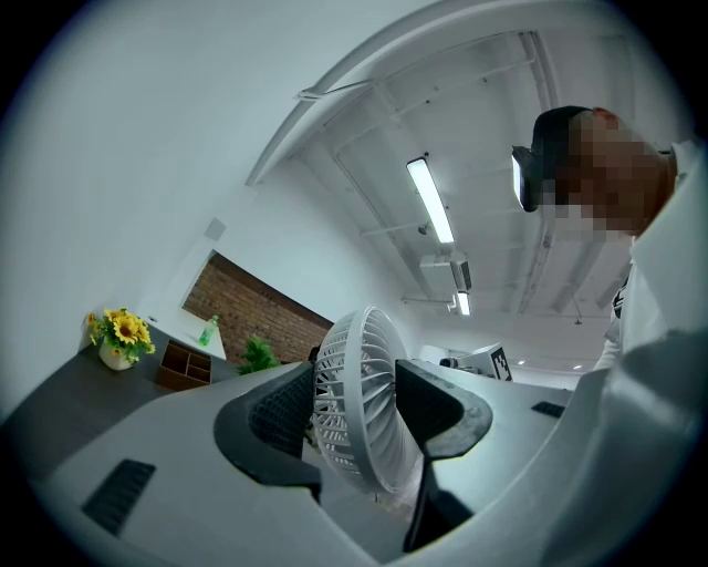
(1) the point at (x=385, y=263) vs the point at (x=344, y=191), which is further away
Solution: point at (x=385, y=263)
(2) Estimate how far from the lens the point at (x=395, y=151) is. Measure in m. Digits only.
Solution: 1.81
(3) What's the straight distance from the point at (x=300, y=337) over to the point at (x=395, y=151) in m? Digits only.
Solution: 2.94
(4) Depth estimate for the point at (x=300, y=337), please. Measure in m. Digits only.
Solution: 2.44
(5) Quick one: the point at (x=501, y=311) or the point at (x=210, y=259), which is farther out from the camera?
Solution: point at (x=501, y=311)
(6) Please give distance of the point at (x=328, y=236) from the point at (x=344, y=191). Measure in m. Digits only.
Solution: 0.81
